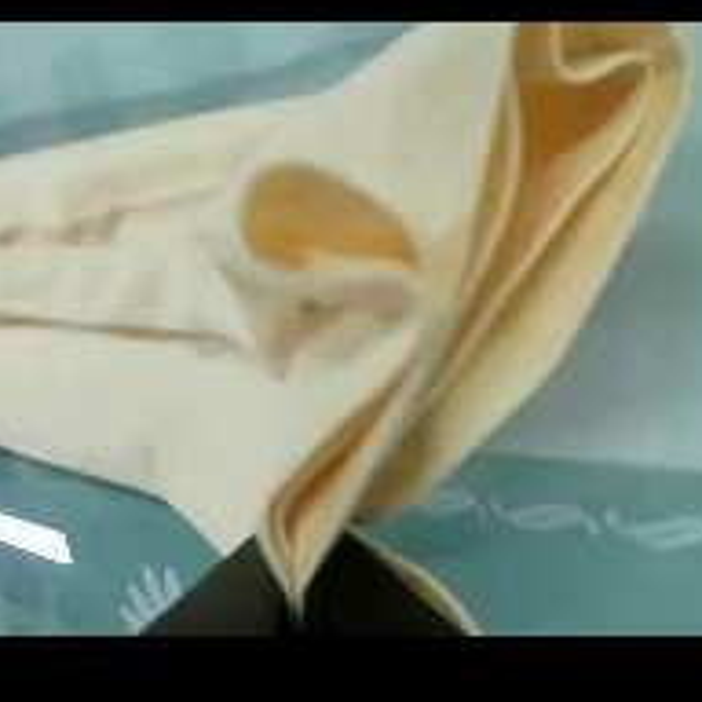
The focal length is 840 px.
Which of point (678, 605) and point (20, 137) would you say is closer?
point (678, 605)

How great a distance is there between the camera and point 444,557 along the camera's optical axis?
26.4 cm

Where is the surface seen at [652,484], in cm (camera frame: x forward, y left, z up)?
(21.2, -7.4, -3.3)

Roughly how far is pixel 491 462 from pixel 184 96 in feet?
0.51

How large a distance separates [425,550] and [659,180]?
0.14 m

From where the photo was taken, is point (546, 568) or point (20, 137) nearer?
point (546, 568)

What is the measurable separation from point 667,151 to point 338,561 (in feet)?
0.37

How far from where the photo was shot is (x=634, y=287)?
0.654 feet

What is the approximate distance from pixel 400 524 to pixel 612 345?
3.89 inches

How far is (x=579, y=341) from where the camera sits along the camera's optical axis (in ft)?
0.70

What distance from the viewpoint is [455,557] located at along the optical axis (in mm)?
261

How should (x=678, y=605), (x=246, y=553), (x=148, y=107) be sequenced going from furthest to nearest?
(x=148, y=107) > (x=678, y=605) > (x=246, y=553)

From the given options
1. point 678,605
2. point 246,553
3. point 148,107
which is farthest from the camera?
point 148,107

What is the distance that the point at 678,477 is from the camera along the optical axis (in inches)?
8.17

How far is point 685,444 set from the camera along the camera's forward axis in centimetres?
20.3

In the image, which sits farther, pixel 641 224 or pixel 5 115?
pixel 5 115

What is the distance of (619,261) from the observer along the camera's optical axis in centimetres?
20.0

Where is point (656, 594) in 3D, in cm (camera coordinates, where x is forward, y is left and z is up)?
(22.2, -7.9, -6.3)

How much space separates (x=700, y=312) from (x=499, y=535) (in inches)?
3.59

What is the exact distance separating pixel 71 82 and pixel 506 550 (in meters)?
0.23

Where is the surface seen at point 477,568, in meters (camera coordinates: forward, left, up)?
(0.257, -0.038, -0.066)

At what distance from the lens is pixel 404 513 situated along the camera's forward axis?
26.8 centimetres

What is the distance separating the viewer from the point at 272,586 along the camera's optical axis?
154 millimetres
